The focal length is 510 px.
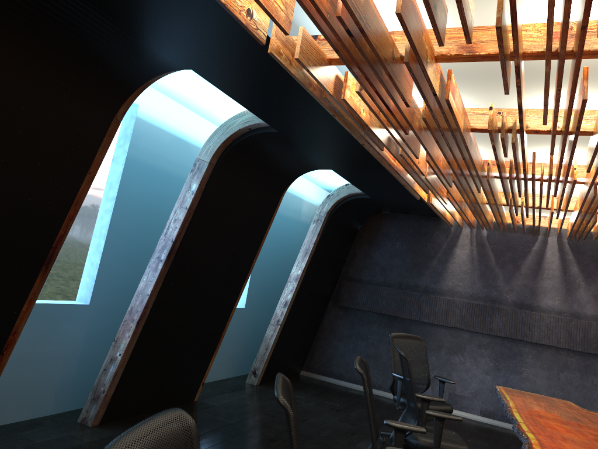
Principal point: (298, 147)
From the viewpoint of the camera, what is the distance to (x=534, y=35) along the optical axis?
2.85 meters

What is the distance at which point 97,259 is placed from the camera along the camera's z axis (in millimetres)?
5508

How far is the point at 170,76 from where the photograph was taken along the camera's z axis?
5.63 metres

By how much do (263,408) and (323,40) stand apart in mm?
5102

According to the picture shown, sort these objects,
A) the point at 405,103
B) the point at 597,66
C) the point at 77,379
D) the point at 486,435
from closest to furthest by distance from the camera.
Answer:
1. the point at 405,103
2. the point at 597,66
3. the point at 77,379
4. the point at 486,435

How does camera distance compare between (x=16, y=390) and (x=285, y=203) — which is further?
(x=285, y=203)

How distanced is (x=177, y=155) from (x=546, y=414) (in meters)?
4.91

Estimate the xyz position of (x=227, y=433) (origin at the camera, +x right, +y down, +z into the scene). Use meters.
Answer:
(-0.74, 2.97, 5.33)

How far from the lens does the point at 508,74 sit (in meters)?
2.83

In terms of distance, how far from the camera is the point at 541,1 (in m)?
3.16

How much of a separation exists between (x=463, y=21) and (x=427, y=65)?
23.8 inches

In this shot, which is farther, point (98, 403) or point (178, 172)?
point (178, 172)

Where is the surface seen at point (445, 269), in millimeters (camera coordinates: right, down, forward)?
(2483, 2062, 8693)

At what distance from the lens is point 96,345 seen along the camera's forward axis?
5490 millimetres

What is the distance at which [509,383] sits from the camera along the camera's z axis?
25.7 ft

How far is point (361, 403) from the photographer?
776 centimetres

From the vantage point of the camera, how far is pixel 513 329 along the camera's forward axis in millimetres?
8013

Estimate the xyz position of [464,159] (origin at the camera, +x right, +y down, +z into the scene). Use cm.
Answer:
(147, 11, 453)

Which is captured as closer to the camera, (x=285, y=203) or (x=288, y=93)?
(x=288, y=93)

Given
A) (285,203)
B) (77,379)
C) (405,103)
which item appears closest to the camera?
(405,103)

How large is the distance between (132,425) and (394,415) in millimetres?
3879

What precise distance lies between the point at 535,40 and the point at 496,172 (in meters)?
3.04

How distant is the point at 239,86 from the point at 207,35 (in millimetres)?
835
